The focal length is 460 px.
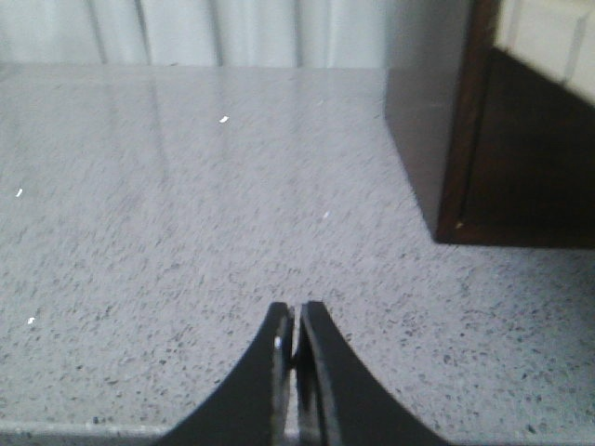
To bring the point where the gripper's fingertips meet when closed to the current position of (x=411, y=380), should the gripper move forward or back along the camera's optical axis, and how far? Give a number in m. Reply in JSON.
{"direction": "forward", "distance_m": 0.070}

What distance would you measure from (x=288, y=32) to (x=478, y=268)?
0.53 metres

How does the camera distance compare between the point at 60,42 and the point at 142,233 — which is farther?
the point at 60,42

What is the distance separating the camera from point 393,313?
221 mm

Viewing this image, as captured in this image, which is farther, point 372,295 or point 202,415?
point 372,295

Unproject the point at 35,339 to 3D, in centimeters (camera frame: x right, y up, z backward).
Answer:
(-11.5, -6.0, -20.4)

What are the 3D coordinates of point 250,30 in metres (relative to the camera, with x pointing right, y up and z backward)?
(-0.070, 0.259, -0.684)

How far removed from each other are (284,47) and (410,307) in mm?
555

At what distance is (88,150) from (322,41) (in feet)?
1.35

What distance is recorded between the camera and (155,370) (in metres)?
0.19

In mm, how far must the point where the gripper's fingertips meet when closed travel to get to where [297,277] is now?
128

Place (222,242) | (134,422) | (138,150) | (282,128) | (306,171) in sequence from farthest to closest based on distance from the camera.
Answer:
(282,128) > (138,150) > (306,171) > (222,242) > (134,422)

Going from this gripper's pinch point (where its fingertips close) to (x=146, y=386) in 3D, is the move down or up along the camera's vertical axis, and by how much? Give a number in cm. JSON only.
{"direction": "down", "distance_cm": 3.9}

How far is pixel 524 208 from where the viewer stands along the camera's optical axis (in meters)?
0.26

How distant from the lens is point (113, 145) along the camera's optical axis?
1.347 ft

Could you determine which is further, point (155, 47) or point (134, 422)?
point (155, 47)

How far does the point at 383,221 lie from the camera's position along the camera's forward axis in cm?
29.7

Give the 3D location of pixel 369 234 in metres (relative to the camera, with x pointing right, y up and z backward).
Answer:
(0.044, -0.019, -0.283)

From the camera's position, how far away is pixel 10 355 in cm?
19.5

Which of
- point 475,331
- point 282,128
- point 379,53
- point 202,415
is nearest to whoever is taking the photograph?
point 202,415

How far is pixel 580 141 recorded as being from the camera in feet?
0.78

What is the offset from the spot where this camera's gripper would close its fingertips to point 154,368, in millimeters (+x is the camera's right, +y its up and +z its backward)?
(-59, -35, -74)

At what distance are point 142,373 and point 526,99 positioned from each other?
0.715ft

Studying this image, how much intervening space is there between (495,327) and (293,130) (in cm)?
28.9

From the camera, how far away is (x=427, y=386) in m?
0.18

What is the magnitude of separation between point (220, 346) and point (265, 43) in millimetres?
578

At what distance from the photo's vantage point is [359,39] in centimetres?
68.5
